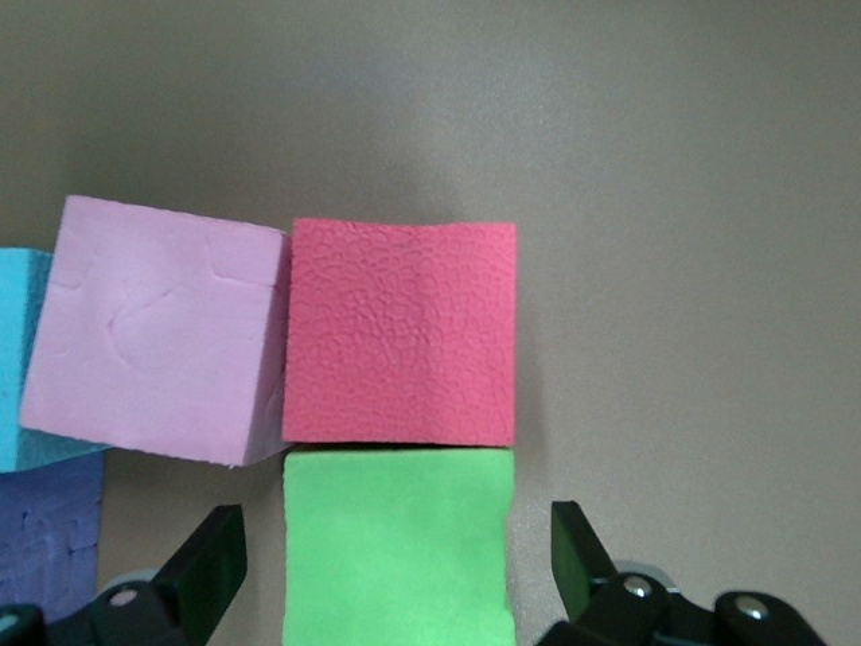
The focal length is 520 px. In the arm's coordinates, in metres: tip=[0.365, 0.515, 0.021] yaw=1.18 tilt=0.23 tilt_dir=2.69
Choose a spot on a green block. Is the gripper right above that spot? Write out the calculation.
Green block: at (400, 545)
Where the gripper would land: (399, 514)
Offset right in the picture: about 0.002 m
Offset up in the picture: about 0.001 m
Picture right, in the arm's axes = (cos(yaw), sin(yaw)) = (cos(1.18), sin(1.18)) = (0.381, 0.925)
Picture up, in the arm's axes = (-sin(yaw), cos(yaw)) = (-0.925, 0.381)
Move = offset right * picture right + offset up * picture up = 0.002 * (0.381, 0.925) + 0.001 * (-0.925, 0.381) = (0.000, 0.002) m
Goal = tip + move = (0.365, 0.515) + (0.000, 0.002) = (0.365, 0.517) m
Length of the move = sqrt(0.000^2 + 0.002^2) = 0.002 m
Lined up (within 0.02 m)? 0.002 < 0.02, so yes
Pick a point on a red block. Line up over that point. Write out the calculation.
Red block: at (401, 333)
Where the gripper would land: (399, 514)
Offset right in the picture: about 0.003 m
Offset up in the picture: about 0.054 m
Picture right, in the arm's axes = (cos(yaw), sin(yaw)) = (cos(1.18), sin(1.18)) = (0.381, 0.925)
Picture up, in the arm's axes = (-sin(yaw), cos(yaw)) = (-0.925, 0.381)
Move = offset right * picture right + offset up * picture up = 0.003 * (0.381, 0.925) + 0.054 * (-0.925, 0.381) = (-0.049, 0.023) m
Goal = tip + move = (0.365, 0.515) + (-0.049, 0.023) = (0.316, 0.538) m
Length of the move = sqrt((-0.049)^2 + 0.023^2) = 0.054 m
Lined up before moving (within 0.02 m)? 0.054 >= 0.02, so no
